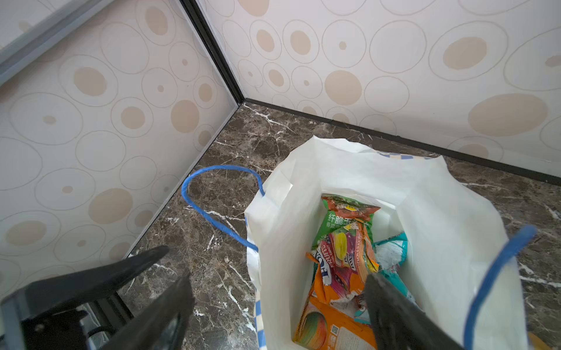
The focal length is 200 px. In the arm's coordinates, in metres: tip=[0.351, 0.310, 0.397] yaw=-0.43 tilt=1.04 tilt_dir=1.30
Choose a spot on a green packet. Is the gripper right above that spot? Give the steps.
Green packet: pixel (345, 209)
Spot straight below the gripper: (326, 299)
Gap right in the picture ≈ 0.058 m
Gap up in the picture ≈ 0.156 m
Picture right, in the arm's axes = (cos(yaw), sin(yaw)) = (cos(-0.43), sin(-0.43)) = (0.909, -0.417)
Picture up, in the arm's axes = (-sin(yaw), cos(yaw)) = (0.417, 0.909)
Move = gap right × picture right + gap up × picture up = 0.058 × (0.909, -0.417) + 0.156 × (0.417, 0.909) = (0.118, 0.118) m
New position = tip + move = (0.351, 0.310) + (0.118, 0.118) = (0.469, 0.428) m
Length of the move = √(0.118² + 0.118²) = 0.167 m
Lined up (within 0.02 m)? 0.167 ≥ 0.02, so no
